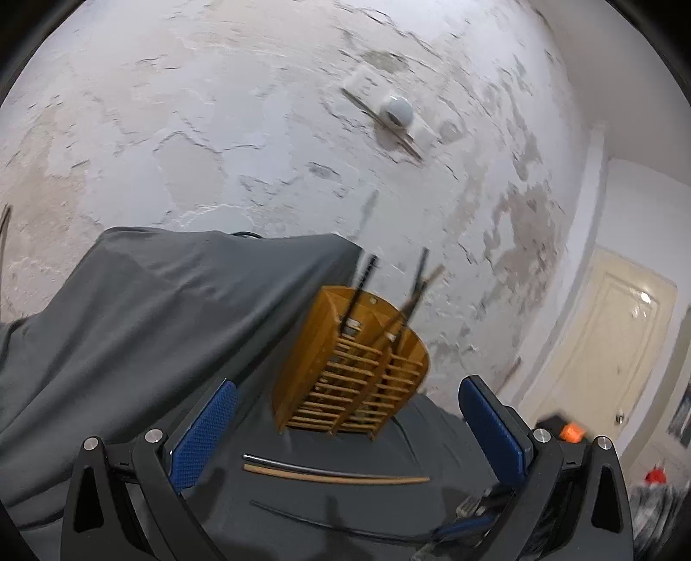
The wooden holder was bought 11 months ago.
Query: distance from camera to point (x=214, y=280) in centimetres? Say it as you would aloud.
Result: Twenty-two centimetres.
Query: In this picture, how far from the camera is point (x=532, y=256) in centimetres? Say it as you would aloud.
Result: One hundred centimetres.
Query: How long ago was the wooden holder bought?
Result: 11 months ago
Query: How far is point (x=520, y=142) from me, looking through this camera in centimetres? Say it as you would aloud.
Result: Seventy centimetres.
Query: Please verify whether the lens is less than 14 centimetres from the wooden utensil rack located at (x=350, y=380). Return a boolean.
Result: False
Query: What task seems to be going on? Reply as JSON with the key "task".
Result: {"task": "putting chopsticks into a wooden holder"}
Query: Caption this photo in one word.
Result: Chopsticks
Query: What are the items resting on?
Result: A dark grey cloth
